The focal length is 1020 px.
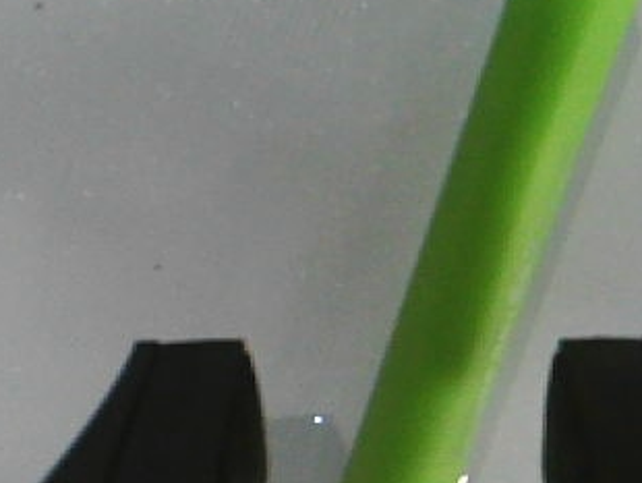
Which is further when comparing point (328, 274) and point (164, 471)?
point (328, 274)

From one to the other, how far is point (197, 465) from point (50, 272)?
74 millimetres

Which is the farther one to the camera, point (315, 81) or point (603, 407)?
point (315, 81)

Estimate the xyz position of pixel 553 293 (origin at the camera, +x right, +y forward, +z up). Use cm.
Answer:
(3.3, 14.6, -0.7)

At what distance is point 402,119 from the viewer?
0.14 meters

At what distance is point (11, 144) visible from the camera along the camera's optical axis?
15.5 centimetres

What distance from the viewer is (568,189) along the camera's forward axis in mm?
142

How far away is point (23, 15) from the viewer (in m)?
0.15

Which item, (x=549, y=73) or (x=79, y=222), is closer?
(x=549, y=73)

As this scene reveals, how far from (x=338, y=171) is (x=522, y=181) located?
30 millimetres

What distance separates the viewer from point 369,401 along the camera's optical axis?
0.14 meters

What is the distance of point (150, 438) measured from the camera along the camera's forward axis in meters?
0.10

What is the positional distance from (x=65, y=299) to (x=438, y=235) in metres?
0.06

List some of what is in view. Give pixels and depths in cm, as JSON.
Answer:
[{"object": "green highlighter", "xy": [489, 272], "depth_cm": 13.2}]

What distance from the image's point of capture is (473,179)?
0.13m

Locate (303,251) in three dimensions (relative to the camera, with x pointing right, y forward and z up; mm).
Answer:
(-3, 151, -1)

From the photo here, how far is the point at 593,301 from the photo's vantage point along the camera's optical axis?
14.5cm
